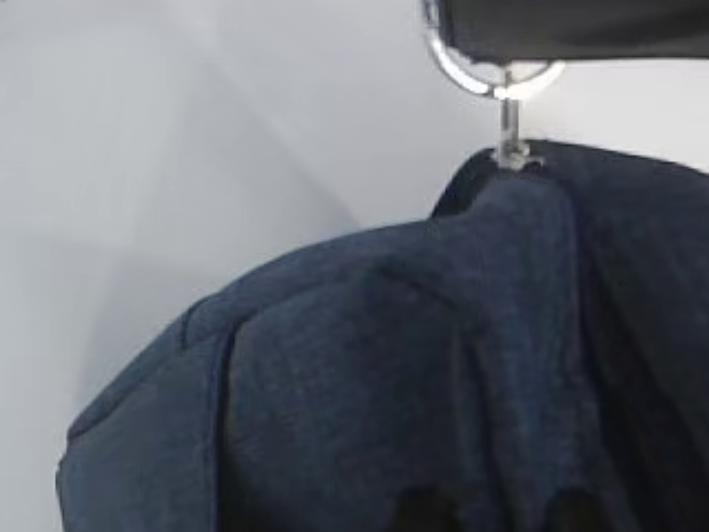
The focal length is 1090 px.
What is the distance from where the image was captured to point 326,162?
330 millimetres

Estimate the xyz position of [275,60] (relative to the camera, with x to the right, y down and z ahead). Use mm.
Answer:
(-23, -62, 337)

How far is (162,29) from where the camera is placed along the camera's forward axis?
1.082 feet

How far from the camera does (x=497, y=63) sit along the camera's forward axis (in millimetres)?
178

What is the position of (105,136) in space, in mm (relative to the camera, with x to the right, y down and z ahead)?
(-68, -36, 314)

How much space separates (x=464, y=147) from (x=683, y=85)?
94mm

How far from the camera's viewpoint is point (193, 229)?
0.312 meters

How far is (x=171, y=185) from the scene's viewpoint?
0.315 metres

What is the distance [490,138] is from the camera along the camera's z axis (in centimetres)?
35.0

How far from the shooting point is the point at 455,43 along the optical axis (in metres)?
0.177

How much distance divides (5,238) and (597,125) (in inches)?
7.43

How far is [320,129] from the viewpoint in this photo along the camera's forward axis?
0.334 meters

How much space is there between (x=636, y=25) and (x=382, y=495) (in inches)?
3.80

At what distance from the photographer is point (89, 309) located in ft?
0.974

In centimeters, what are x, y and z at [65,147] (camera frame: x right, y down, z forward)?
(-7.8, -3.2, 31.0)

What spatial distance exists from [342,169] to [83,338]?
3.54 inches

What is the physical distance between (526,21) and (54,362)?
168 millimetres

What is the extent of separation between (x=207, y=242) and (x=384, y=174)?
0.059 meters
